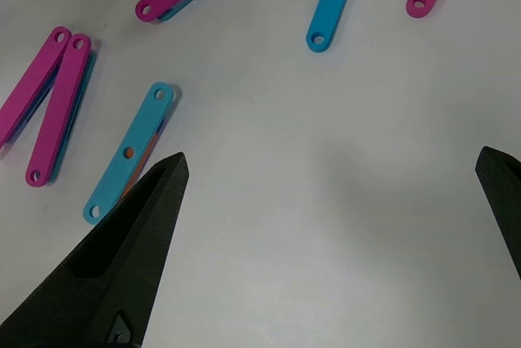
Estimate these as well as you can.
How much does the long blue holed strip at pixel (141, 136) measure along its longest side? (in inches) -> Maybe 4.6 in.
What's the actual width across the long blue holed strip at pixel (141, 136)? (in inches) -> 0.9 in or so.
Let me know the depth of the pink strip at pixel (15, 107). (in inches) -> Somewhere near 12.1 in.
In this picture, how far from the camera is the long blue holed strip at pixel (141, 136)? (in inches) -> Depth: 11.2 in.
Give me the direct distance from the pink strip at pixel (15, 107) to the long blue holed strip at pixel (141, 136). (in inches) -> Best guess: 4.7 in.
